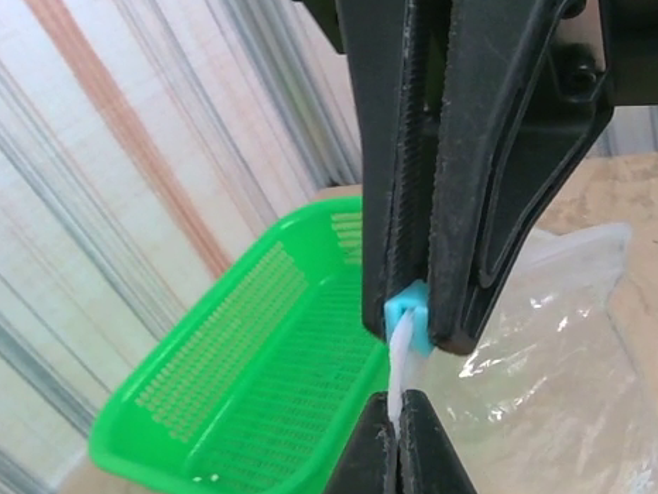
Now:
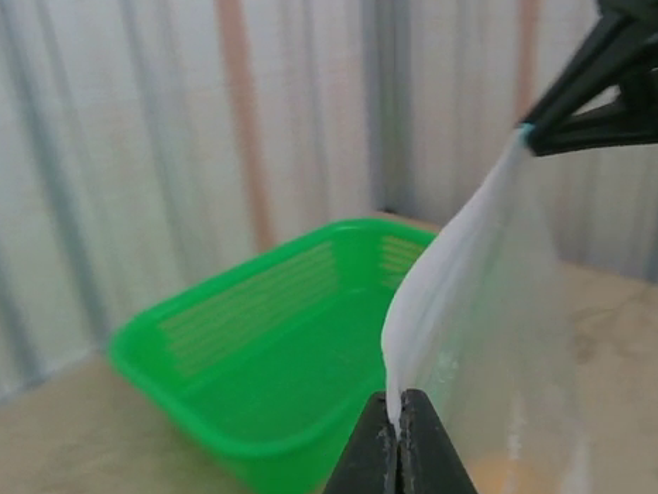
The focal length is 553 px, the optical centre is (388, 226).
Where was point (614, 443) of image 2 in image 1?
[624, 333]
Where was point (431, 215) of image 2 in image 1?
hidden
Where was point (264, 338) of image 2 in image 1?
[251, 364]
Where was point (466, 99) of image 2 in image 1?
hidden
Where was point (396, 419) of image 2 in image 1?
on the gripper
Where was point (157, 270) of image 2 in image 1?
[120, 340]
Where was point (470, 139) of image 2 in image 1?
hidden
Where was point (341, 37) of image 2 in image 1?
[209, 31]
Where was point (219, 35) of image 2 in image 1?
[77, 80]
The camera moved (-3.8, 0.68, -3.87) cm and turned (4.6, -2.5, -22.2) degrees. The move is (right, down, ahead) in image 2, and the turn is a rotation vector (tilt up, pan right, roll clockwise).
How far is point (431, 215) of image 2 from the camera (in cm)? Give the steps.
In image 1: hidden, so can't triangulate
Estimated depth: about 103.2 cm
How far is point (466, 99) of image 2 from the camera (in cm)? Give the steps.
In image 1: hidden, so can't triangulate
Estimated depth: about 90.7 cm
